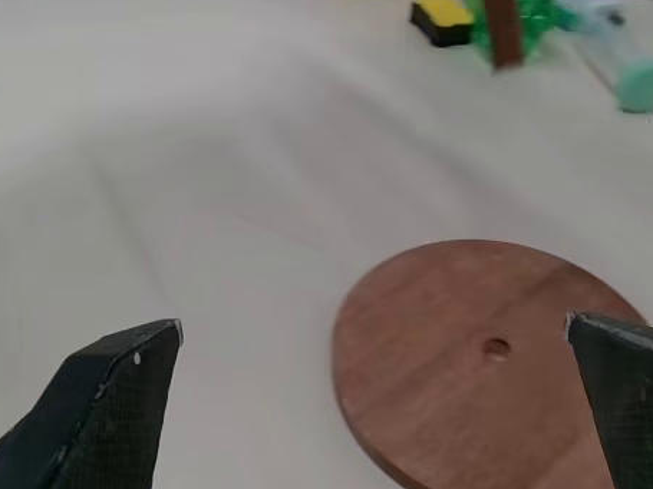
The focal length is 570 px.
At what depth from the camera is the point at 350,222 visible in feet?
1.087

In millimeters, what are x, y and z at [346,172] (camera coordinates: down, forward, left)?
(-45, 368, -13)

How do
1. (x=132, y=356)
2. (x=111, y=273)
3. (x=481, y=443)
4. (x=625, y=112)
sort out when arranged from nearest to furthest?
(x=132, y=356)
(x=481, y=443)
(x=111, y=273)
(x=625, y=112)

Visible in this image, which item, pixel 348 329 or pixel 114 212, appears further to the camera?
pixel 114 212

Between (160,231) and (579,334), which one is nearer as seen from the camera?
(579,334)

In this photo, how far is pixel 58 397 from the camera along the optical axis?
0.068 metres

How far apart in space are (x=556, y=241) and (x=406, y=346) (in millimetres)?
132

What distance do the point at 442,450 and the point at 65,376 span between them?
6.66 inches

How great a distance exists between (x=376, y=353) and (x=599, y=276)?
0.140 meters

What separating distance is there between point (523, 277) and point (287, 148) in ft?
0.600

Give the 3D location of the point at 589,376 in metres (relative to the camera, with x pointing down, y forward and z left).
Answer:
(0.023, 0.096, -0.045)

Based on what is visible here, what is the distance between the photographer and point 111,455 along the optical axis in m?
0.070

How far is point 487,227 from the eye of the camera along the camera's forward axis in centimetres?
33.4

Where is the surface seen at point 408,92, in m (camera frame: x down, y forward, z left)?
(-0.118, 0.451, -0.064)

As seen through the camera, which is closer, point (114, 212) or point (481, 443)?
point (481, 443)

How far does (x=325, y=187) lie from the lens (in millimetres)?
356

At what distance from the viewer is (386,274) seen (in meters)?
0.278

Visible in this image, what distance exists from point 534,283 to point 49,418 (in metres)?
0.250

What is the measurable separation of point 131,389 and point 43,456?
2.0cm

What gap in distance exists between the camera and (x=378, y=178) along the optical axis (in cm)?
36.4

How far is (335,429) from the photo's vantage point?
23.3 cm

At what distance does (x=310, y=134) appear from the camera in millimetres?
401

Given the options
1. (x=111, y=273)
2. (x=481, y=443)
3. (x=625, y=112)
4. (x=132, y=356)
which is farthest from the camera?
(x=625, y=112)
